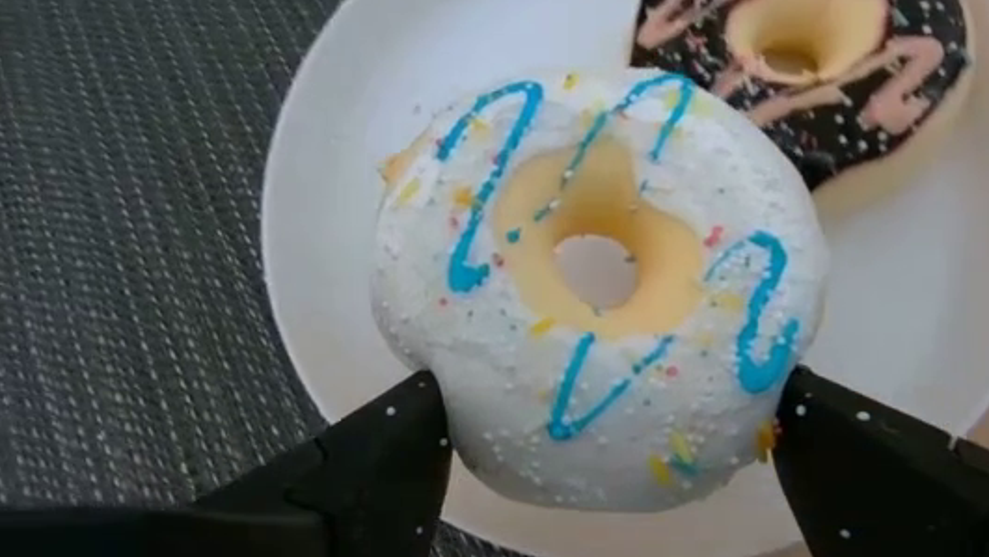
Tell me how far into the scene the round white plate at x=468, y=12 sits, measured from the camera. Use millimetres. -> 179 mm
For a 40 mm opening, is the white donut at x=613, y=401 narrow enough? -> no
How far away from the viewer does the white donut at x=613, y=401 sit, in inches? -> 3.2 in
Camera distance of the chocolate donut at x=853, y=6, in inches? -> 5.2 in
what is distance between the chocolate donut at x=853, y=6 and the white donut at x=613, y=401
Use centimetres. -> 10.9 cm
